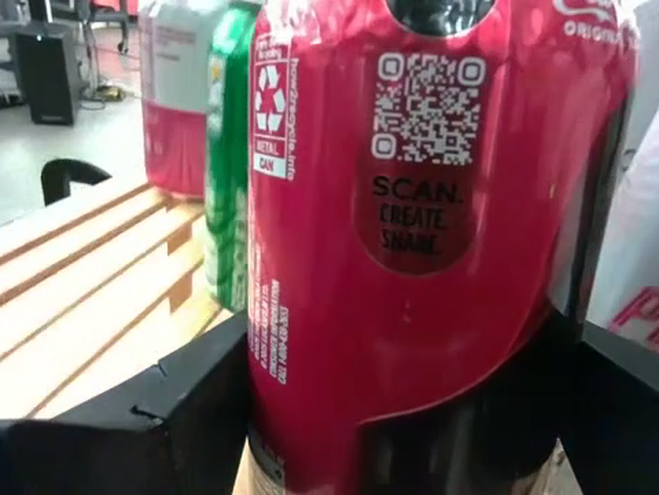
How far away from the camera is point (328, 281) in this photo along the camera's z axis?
0.067m

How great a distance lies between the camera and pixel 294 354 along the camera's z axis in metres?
0.073

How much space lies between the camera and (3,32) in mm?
3061

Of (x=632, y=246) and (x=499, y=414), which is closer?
(x=499, y=414)

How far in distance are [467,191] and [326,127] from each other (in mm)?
21

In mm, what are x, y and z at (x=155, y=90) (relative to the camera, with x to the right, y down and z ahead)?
(-95, -86, 249)

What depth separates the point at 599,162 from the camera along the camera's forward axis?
63 millimetres

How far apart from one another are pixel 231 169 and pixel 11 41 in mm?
3638

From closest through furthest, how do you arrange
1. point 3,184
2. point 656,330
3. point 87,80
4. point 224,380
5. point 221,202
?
point 224,380
point 656,330
point 221,202
point 3,184
point 87,80

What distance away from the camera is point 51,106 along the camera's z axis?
315.1cm

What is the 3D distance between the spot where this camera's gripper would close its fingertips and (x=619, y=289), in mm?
58

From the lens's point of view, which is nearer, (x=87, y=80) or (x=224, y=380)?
(x=224, y=380)

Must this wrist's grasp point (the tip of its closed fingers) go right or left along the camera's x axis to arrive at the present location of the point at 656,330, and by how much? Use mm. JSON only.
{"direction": "right", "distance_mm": 62}

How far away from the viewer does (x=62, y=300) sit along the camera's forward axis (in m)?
0.193

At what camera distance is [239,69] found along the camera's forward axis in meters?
0.141

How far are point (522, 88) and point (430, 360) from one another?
0.131 feet

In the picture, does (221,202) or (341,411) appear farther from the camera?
(221,202)

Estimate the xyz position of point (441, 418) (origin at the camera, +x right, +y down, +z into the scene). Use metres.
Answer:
(0.018, 0.027, 0.068)

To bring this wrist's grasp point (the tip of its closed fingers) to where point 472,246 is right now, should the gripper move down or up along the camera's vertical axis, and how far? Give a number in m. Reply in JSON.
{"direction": "up", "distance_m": 0.020}

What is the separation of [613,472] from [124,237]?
0.235m

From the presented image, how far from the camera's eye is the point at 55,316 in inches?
7.28

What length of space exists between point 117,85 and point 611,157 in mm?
4699

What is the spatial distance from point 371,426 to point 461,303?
0.082ft

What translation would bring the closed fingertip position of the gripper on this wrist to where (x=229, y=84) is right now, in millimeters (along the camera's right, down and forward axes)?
(-48, -72, 35)

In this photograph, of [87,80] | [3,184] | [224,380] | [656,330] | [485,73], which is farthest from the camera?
[87,80]

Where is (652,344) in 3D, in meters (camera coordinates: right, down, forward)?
(0.079, 0.024, 0.103)

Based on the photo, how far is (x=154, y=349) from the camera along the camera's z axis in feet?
0.577
